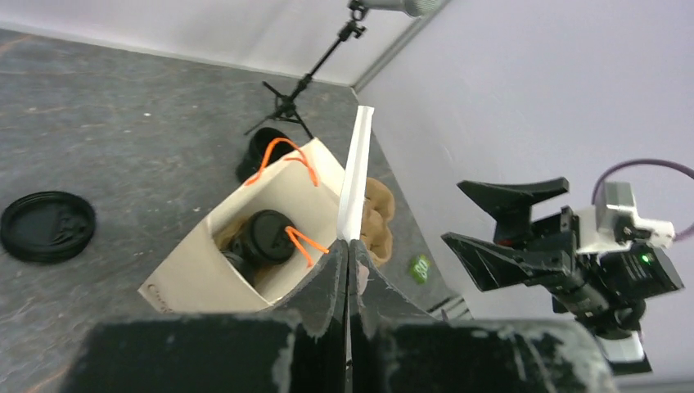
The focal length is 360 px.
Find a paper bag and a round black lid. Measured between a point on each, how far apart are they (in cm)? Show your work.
Paper bag: at (196, 284), depth: about 41.4 cm
Round black lid: at (49, 219), depth: about 45.5 cm
Offset in the image plane: about 22.2 cm
Depth offset = 45.5 - 41.4 = 4.1 cm
Total distance = sqrt(offset in the image plane^2 + depth offset^2) = sqrt(22.2^2 + 4.1^2) = 22.6 cm
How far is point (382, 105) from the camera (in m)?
1.11
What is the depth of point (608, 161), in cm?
73.7
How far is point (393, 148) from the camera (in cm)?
110.3
